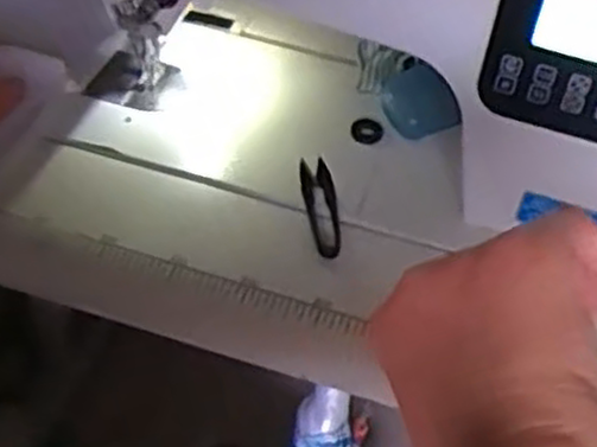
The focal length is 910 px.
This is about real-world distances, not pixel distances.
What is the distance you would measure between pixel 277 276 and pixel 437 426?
0.345m

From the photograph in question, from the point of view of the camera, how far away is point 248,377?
126.1 cm

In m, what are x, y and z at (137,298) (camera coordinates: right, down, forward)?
(-0.108, 0.050, 0.616)

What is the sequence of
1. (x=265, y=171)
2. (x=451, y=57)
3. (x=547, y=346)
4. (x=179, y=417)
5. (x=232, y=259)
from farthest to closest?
(x=179, y=417), (x=265, y=171), (x=232, y=259), (x=451, y=57), (x=547, y=346)

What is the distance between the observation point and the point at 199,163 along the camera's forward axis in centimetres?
68.8

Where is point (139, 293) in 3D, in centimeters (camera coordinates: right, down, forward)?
(-10.7, 4.7, 61.6)

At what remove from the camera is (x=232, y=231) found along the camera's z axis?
2.118ft

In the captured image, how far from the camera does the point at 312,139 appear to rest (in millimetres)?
715

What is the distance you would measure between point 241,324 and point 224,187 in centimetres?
12.3

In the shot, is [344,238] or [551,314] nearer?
[551,314]

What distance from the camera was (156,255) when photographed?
629mm

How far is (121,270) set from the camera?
24.48 inches

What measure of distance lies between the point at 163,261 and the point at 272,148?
14.2cm

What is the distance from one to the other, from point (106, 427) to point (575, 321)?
111.2cm

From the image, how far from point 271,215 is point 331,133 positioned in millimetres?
100

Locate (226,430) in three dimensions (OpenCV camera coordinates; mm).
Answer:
(-99, 284, 1256)

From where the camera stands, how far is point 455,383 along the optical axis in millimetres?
281

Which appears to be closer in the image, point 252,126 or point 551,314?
point 551,314

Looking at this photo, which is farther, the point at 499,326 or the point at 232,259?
the point at 232,259

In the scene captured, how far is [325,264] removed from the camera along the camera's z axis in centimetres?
62.5

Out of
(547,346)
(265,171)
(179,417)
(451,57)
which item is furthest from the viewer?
(179,417)

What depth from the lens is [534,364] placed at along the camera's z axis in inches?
10.71

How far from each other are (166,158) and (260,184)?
7.3 centimetres
